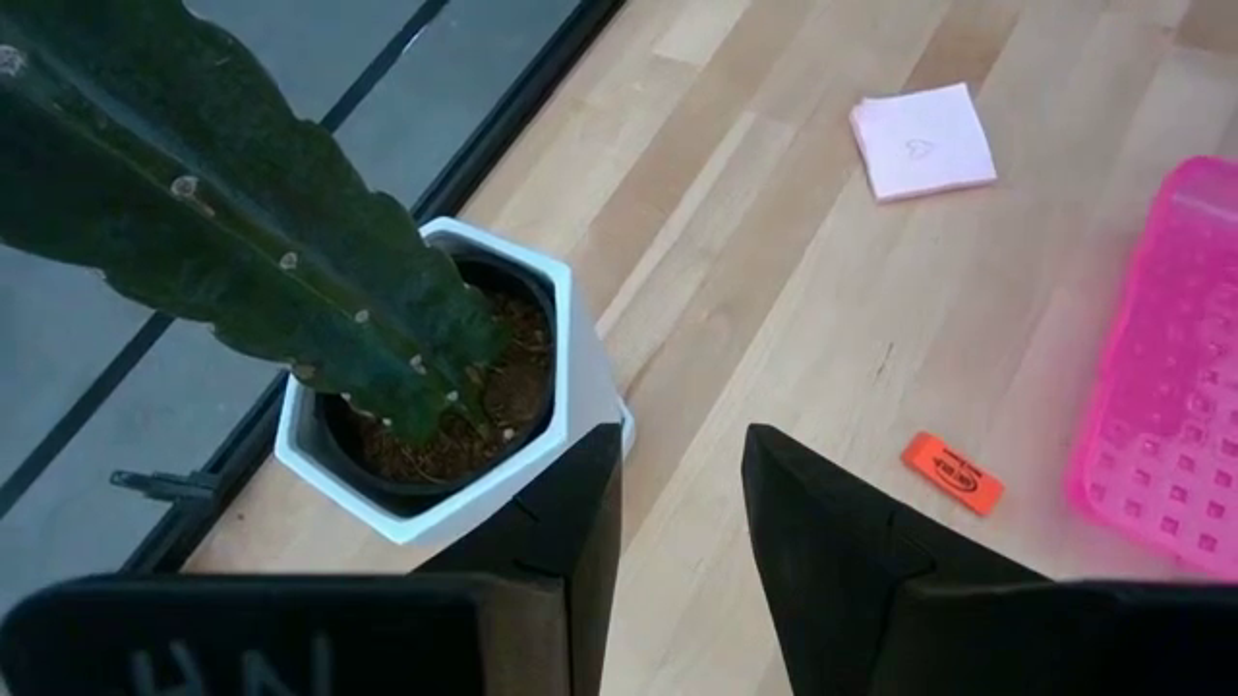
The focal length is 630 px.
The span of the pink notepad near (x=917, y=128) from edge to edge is 78 mm.
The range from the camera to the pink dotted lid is 316 mm.
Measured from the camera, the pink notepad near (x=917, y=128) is 420 mm away.
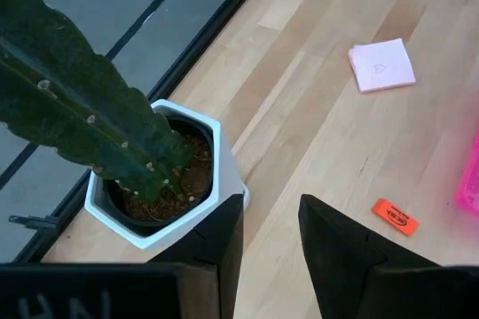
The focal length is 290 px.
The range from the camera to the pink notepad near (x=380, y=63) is 417 mm.
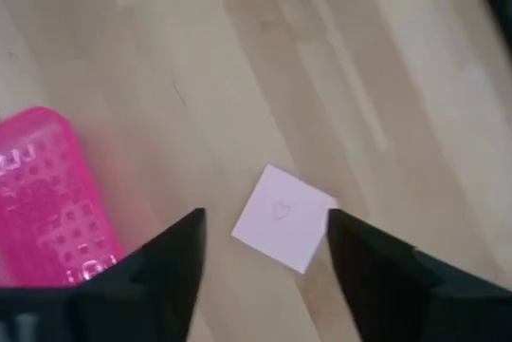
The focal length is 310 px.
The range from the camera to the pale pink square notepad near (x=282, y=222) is 288 mm.
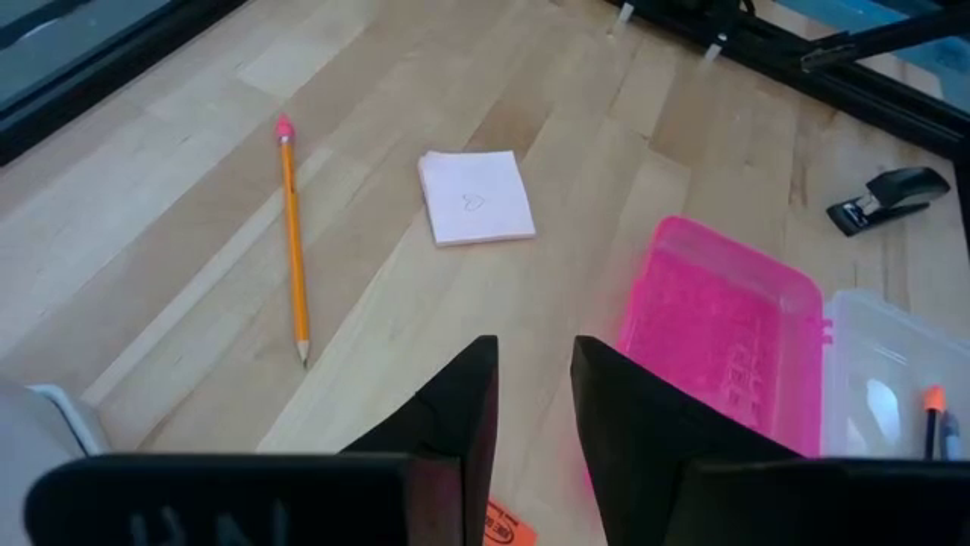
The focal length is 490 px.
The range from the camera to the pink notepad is 370 mm.
